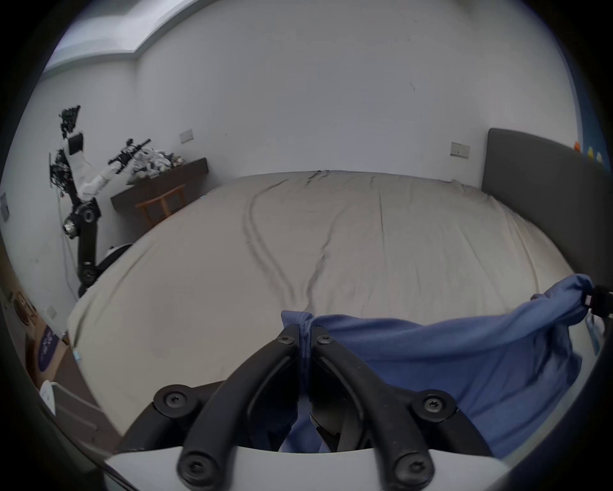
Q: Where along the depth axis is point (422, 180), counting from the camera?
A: 39.3 inches.
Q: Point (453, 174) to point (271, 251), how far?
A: 54.4 inches.
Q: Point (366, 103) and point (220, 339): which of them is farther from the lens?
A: Point (366, 103).
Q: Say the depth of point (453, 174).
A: 38.5 inches.
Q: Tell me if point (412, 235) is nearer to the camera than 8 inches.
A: No.
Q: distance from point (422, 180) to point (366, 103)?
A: 24.3 inches.
